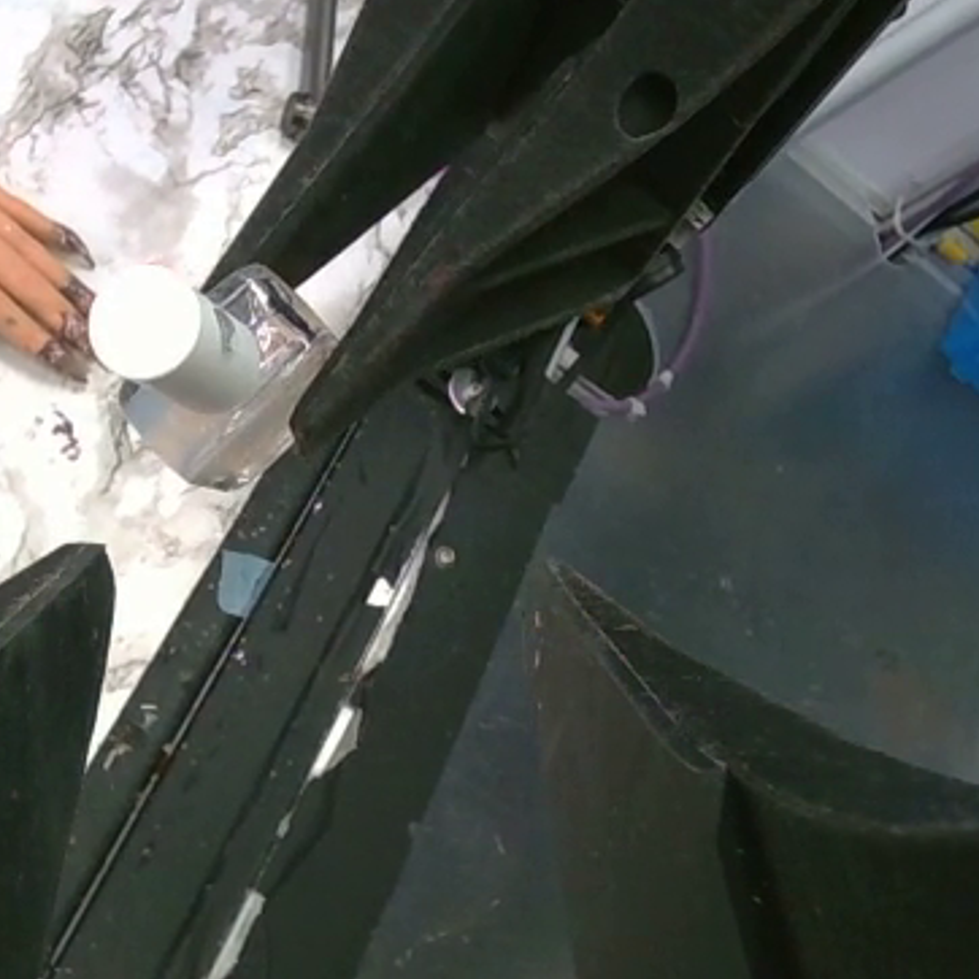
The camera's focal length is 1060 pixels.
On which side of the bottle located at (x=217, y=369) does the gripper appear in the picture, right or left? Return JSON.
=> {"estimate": "right"}
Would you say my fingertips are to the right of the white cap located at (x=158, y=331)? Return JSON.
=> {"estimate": true}
